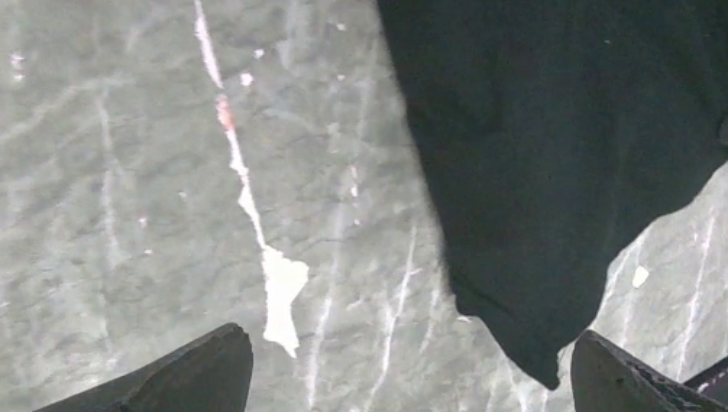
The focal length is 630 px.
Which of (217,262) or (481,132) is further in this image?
(481,132)

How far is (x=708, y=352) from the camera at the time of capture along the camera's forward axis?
0.321 m

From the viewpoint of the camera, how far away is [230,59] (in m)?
0.197

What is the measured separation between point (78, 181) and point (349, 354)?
0.341ft

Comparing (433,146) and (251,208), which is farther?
(433,146)

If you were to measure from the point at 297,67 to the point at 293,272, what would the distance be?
0.066 meters

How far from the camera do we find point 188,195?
0.642ft

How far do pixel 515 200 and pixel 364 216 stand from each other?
6.2 centimetres

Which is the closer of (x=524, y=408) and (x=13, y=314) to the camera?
(x=13, y=314)

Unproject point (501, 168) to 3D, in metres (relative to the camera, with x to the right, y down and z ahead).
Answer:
(0.053, -0.014, 0.237)

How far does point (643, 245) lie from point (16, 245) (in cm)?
25.1

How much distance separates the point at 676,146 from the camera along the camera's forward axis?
275 millimetres

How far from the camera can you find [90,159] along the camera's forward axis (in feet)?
0.603

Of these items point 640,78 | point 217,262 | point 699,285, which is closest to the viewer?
point 217,262

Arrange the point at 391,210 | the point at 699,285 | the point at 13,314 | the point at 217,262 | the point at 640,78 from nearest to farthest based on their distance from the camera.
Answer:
the point at 13,314 < the point at 217,262 < the point at 391,210 < the point at 640,78 < the point at 699,285

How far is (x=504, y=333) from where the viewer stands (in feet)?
0.812

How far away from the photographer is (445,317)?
0.242m

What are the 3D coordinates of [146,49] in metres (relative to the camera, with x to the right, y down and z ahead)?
(-0.060, -0.043, 0.187)

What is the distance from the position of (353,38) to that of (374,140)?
34 millimetres

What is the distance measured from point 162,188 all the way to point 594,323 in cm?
19.6

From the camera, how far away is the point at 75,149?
18.2cm

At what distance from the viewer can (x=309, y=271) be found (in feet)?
0.705

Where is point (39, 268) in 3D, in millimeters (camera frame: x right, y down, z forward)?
(-88, 18, 181)
